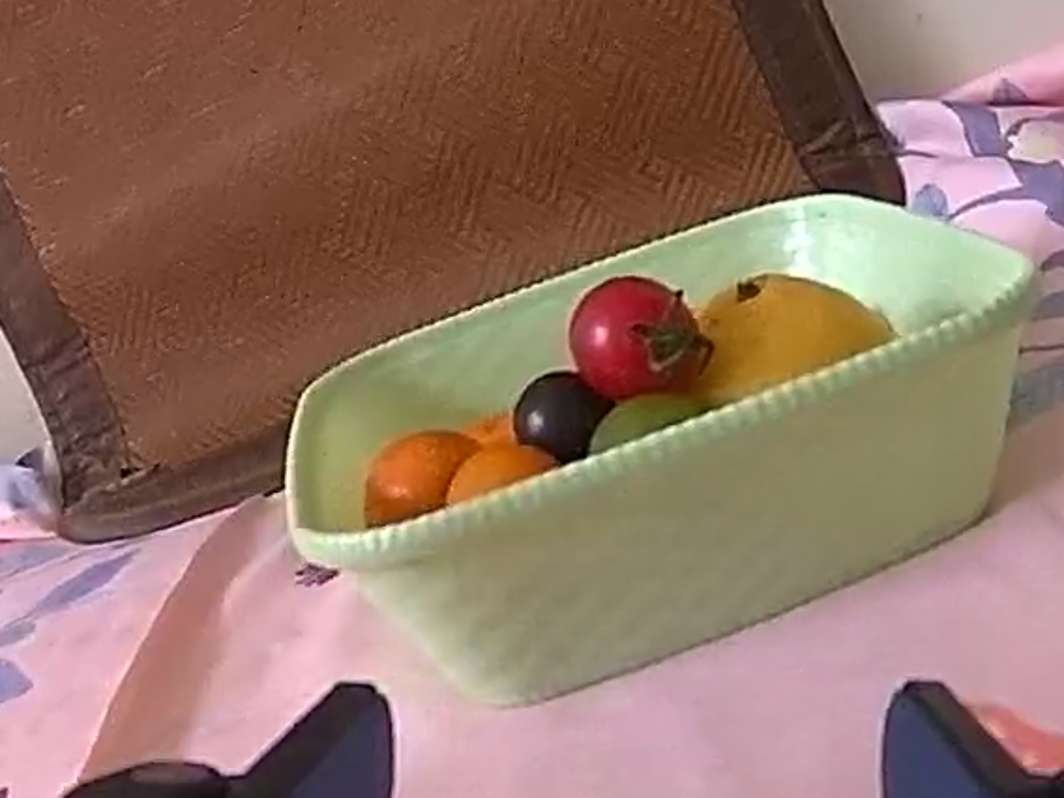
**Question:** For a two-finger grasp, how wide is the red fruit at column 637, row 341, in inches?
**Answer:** Just about 1.1 in.

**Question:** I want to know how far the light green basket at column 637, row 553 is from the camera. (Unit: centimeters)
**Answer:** Roughly 28.0 cm from the viewpoint.

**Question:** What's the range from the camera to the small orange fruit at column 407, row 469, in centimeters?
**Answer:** The small orange fruit at column 407, row 469 sits about 32.5 cm away.

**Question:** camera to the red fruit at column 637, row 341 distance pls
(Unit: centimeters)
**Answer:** 29.0 cm or so.

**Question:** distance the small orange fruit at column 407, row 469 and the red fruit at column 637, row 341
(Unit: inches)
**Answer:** 2.7 in or so.

